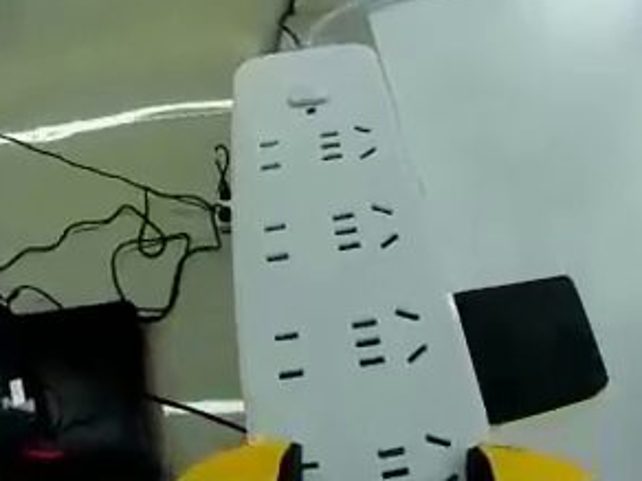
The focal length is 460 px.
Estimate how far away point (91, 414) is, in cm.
70.4
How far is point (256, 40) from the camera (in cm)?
148.6
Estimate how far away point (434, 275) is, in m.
0.157
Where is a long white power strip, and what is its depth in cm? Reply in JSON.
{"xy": [341, 301], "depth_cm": 15.0}
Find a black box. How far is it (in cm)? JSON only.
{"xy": [60, 394], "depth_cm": 70.4}
